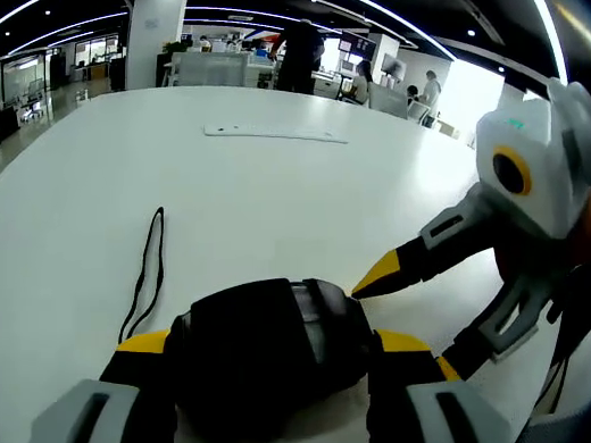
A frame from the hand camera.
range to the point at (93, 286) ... 12.9 centimeters
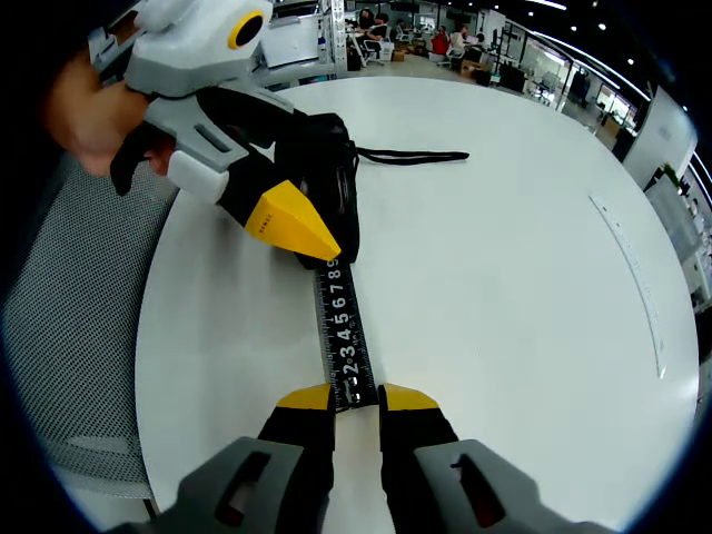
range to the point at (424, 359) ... 12.9 centimeters
